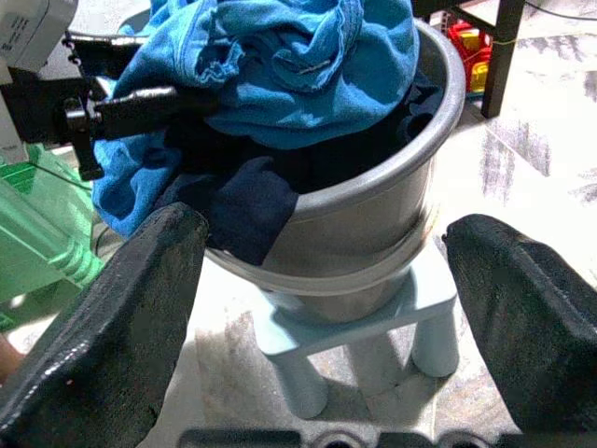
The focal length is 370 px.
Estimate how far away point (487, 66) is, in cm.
105.1
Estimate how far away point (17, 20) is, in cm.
17.7
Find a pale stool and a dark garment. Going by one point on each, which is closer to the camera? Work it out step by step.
Pale stool: at (423, 302), depth ≈ 51.4 cm
Dark garment: at (245, 184), depth ≈ 25.4 cm
Depths: 25.4 < 51.4
Answer: dark garment
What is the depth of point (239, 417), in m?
0.738
